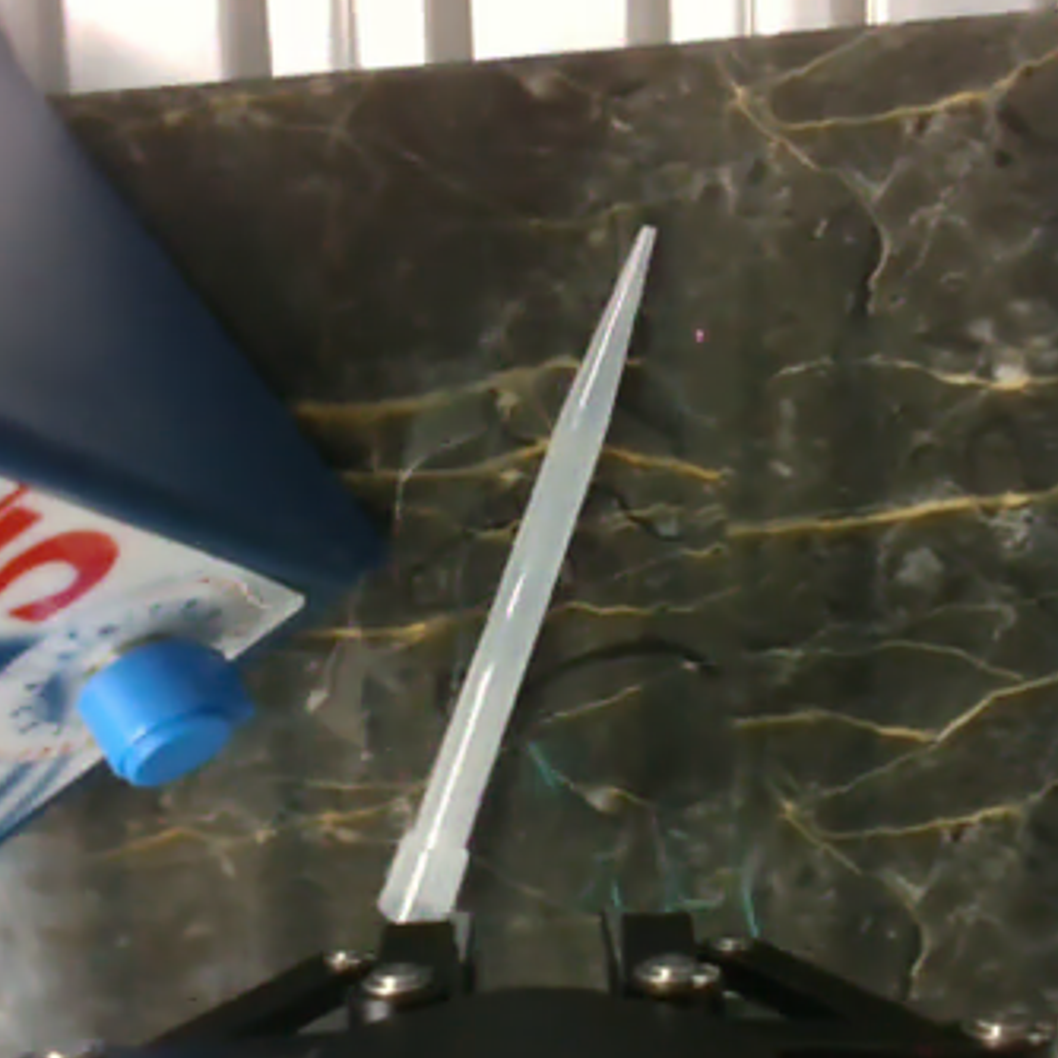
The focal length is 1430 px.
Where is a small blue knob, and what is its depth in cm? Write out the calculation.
Pixel: (166, 704)
Edges: (98, 746), (233, 669)
Size in pixels = √((233 − 98)² + (746 − 669)²) = 155 px
True size ≈ 2.4 cm
Distance = focal length × true size ÷ size in pixels = 1430 × 2.4 ÷ 155 = 22.1 cm
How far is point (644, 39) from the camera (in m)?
0.283
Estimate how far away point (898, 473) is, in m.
0.294
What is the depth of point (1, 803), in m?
0.242
